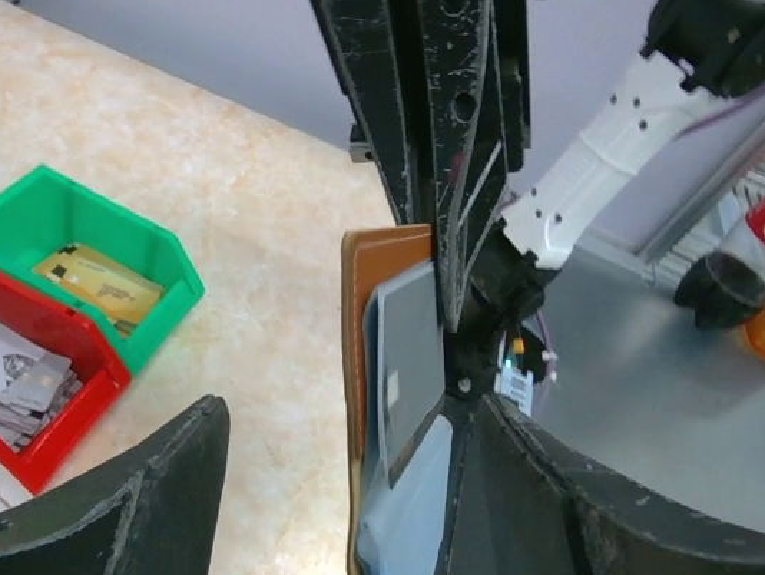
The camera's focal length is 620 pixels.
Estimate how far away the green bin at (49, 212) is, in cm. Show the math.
Actual size ≈ 18.3 cm
Edges: (0, 195), (178, 321)
Apparent size = √((178 - 0)² + (321 - 195)²) = 218 px
Depth = focal length × actual size / apparent size = 620 × 18.3 / 218 = 52.0 cm
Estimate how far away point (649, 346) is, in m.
0.803
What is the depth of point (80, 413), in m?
0.472
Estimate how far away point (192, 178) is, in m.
0.729
